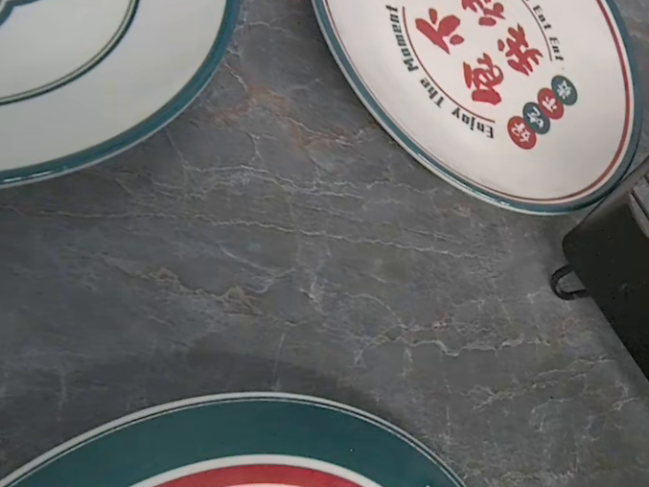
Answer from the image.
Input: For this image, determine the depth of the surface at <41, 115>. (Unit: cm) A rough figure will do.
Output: Approximately 26cm
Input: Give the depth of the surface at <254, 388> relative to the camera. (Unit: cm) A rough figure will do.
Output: Approximately 26cm
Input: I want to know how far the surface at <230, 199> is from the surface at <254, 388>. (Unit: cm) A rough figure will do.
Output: Approximately 7cm
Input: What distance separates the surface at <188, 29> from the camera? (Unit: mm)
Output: Approximately 280mm
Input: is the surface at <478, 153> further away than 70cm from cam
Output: Nope
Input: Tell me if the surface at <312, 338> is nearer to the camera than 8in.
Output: Nope
